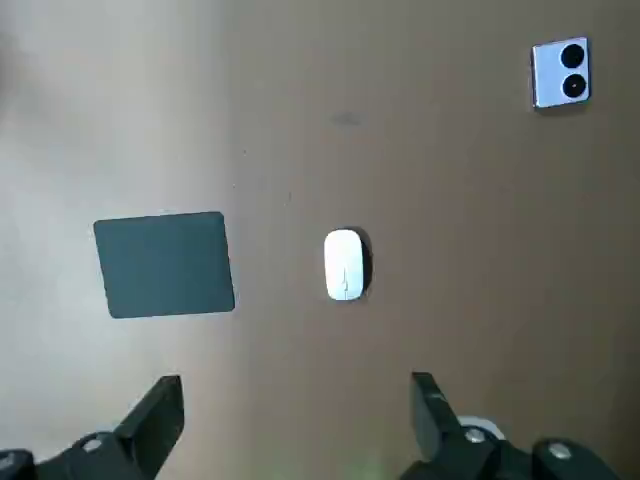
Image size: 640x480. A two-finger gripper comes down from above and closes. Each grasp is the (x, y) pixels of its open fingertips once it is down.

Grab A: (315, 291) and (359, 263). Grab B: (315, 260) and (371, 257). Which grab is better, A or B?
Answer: B

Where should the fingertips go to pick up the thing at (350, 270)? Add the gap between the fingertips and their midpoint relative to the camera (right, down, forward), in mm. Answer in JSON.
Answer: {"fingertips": [[318, 264], [368, 263]], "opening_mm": 77, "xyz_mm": [35, 35, 607]}

